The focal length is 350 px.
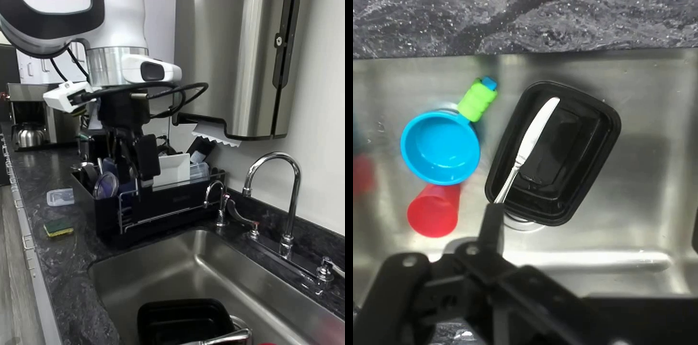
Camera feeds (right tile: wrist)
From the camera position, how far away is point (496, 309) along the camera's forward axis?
0.318 ft

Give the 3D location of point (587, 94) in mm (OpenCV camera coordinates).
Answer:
(87, -110, 489)

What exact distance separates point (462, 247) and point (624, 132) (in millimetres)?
475

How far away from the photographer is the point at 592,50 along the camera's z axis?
362mm

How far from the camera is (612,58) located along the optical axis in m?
0.499

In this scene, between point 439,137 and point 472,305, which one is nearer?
point 472,305

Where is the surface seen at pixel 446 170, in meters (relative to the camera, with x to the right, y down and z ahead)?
(-0.126, -0.003, 0.566)

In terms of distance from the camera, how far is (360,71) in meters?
0.514

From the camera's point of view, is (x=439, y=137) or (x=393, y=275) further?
(x=439, y=137)

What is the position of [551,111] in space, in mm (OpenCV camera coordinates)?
(40, -93, 535)

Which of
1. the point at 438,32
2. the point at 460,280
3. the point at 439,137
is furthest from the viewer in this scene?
the point at 439,137

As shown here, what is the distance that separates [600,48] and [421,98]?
0.292 meters

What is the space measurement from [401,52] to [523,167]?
277 mm

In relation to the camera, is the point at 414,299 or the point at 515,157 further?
the point at 515,157

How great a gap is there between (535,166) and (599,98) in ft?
0.490

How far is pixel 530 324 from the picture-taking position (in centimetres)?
8.7

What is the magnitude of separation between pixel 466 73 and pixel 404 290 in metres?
0.460

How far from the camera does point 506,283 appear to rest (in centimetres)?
9.1

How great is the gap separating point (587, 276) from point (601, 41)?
42.6cm

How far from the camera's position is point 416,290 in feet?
0.319

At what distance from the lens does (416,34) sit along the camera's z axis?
1.184 feet

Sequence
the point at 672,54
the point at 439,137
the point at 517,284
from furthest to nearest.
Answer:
the point at 439,137 → the point at 672,54 → the point at 517,284

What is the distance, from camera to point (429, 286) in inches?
4.19
